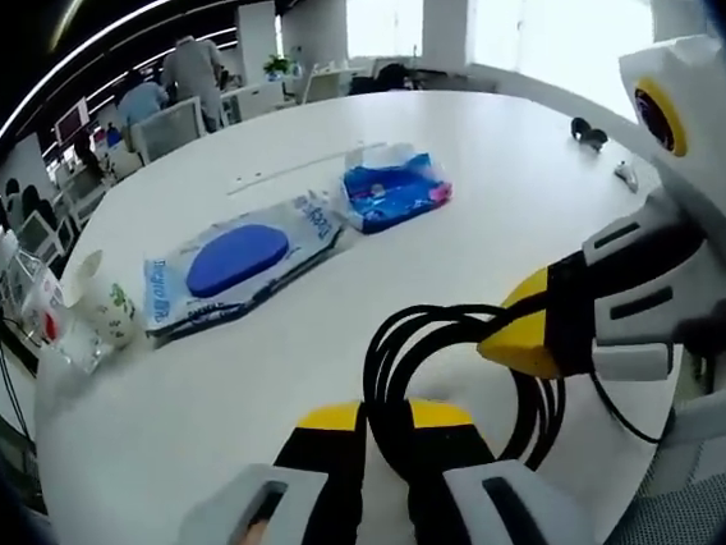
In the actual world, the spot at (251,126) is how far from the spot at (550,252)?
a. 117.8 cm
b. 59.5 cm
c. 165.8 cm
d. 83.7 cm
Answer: d
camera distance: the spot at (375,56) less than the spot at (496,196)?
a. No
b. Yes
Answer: a
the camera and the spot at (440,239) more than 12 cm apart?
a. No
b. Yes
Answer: b
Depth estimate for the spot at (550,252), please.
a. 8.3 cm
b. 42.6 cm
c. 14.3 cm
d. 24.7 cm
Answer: d
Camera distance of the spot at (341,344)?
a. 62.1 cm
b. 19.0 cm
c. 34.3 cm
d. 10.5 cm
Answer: b
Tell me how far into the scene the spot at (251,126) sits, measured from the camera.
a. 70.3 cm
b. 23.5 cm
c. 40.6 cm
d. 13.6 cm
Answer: a
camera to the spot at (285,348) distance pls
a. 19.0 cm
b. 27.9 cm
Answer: a
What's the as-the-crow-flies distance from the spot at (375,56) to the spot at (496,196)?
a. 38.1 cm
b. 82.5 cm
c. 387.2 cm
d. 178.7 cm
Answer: c
